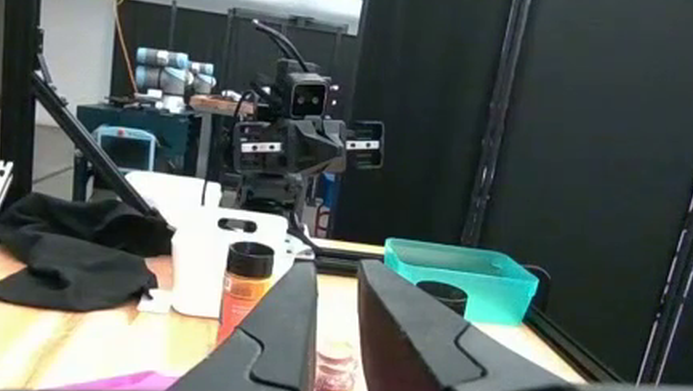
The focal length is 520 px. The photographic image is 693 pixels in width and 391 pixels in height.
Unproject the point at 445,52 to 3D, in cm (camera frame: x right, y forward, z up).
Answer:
(28.3, 155.1, 41.8)

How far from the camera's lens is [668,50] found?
4.490 feet

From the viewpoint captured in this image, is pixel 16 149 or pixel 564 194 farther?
pixel 564 194

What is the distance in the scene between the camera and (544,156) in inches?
57.96

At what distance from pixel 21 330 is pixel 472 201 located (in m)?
1.254

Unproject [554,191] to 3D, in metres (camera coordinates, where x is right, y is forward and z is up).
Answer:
(0.558, 1.479, 0.011)

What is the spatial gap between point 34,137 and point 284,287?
73.9cm

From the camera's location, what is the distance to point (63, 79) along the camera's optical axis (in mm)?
4270

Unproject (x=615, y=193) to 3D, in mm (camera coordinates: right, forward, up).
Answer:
(706, 1459, 6)

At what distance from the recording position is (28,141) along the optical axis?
67.0 cm

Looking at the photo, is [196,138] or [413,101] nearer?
[413,101]

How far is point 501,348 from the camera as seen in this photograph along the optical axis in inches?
2.80

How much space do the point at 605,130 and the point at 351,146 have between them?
1.047 m

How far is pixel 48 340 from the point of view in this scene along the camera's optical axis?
46.1 centimetres

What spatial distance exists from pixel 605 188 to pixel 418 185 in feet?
1.613

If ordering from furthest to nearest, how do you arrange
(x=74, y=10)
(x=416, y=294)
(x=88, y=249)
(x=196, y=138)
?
(x=74, y=10)
(x=196, y=138)
(x=88, y=249)
(x=416, y=294)

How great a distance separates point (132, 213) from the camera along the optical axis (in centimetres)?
68.8

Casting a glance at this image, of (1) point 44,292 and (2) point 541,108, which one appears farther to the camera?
(2) point 541,108

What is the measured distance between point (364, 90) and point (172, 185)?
106.7 centimetres

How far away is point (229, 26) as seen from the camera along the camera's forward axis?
393.6cm

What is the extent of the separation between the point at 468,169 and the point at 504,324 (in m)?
0.887

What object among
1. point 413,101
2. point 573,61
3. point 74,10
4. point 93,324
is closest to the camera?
point 93,324

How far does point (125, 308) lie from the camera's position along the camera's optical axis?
55.0 cm
